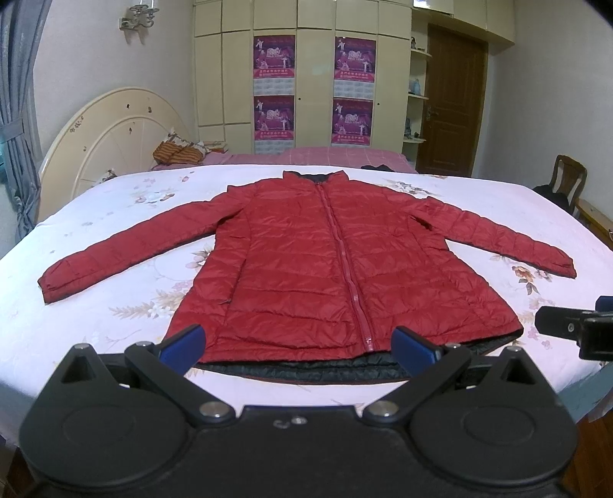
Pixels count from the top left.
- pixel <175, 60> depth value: 1.8 metres
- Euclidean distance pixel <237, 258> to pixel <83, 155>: 1.2 metres
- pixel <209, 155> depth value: 2.1 metres
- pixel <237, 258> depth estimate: 0.5 metres
